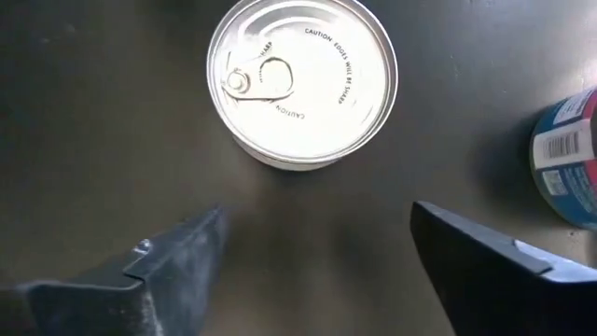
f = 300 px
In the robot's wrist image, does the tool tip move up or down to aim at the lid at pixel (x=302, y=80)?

up

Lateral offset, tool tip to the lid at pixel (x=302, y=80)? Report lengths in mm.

9 millimetres left

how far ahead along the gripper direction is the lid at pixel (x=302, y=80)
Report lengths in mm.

32 millimetres

